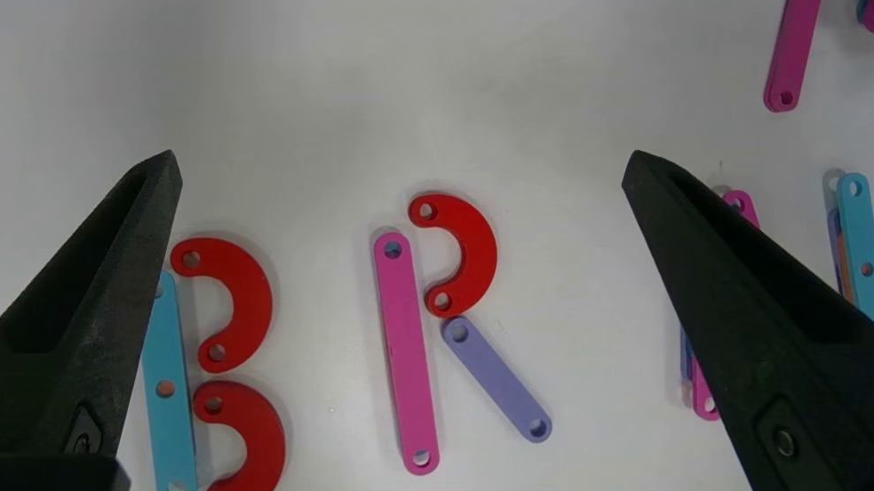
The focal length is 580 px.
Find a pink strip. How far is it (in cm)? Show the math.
Position in the image: (397, 286)
Endpoints: (390, 232), (423, 474)
Size in the image = √((423 - 390)² + (474 - 232)²) = 244 px
Actual size ≈ 13.3 cm
Depth = focal length × actual size / size in the image = 580 × 13.3 / 244 = 31.6 cm
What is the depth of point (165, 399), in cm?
28.7
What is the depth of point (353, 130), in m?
0.319
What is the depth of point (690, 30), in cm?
35.2
